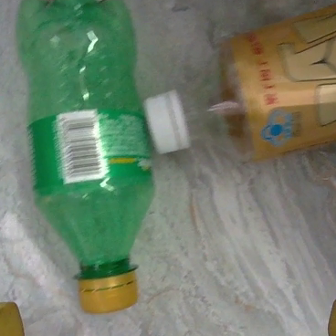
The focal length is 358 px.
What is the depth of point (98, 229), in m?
0.166
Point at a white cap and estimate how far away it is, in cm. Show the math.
Location: (167, 122)
Edges: (159, 94), (174, 151)
Size in pixels = √((174 - 159)² + (151 - 94)²) = 59 px
Physical size ≈ 2.9 cm
Depth = focal length · physical size / size in pixels = 358 · 2.9 / 59 = 17.6 cm
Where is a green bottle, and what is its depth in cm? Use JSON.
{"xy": [85, 160], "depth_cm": 15.7}
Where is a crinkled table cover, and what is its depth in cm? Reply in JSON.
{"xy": [272, 257], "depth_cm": 21.1}
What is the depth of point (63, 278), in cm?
21.3
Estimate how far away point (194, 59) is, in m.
0.220
